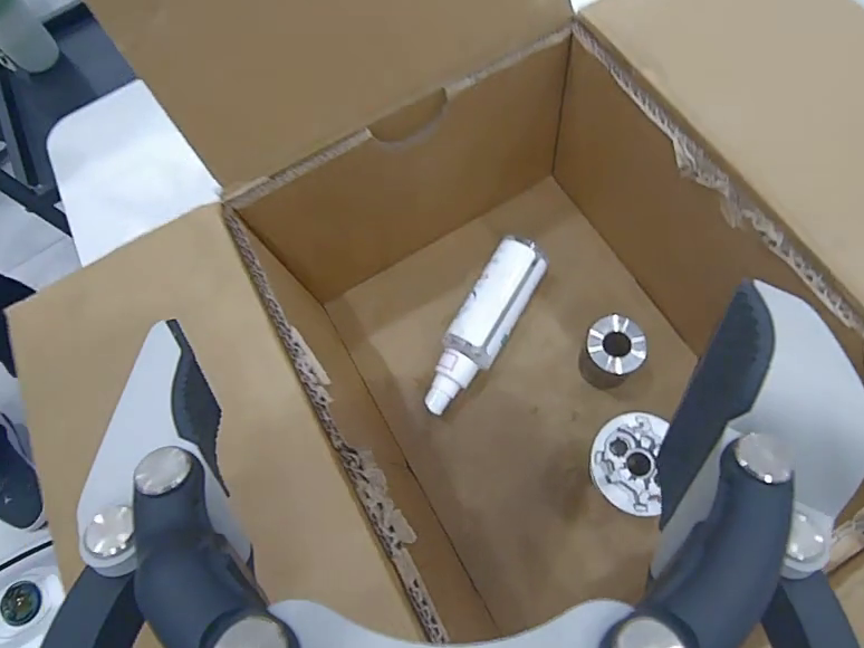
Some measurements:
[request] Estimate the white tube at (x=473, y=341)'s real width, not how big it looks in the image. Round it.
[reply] 4 cm.
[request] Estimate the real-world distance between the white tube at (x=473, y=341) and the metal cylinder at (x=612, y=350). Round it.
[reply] 9 cm.
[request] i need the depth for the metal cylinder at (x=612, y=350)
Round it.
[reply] 36 cm.
